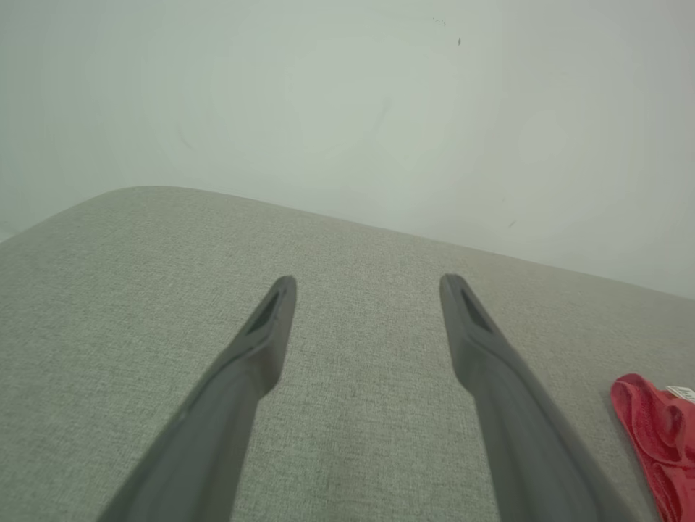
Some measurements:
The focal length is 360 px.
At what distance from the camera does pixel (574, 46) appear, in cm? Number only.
48.7
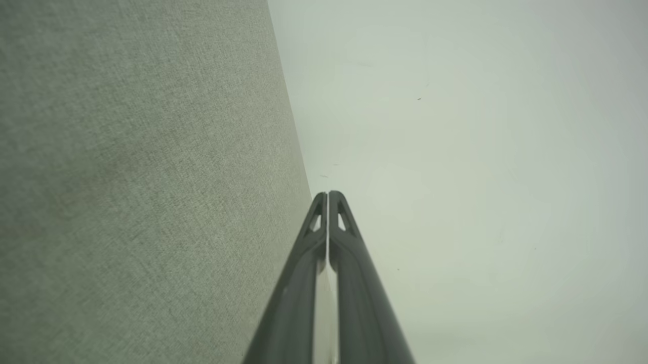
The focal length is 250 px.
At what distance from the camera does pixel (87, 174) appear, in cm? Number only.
11.7
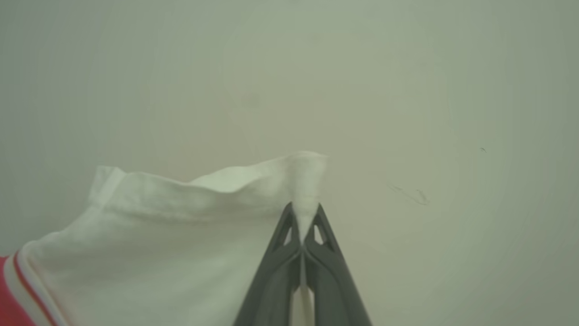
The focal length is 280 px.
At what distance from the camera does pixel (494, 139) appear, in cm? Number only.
26.0
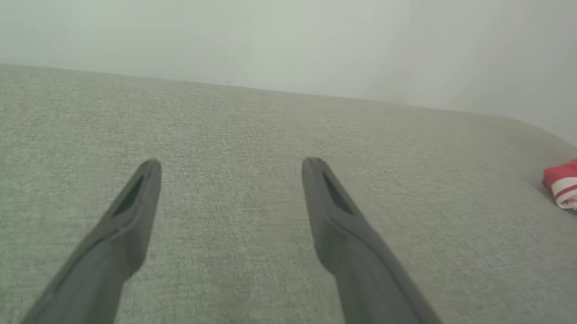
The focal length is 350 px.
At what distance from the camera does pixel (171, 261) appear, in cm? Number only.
13.6
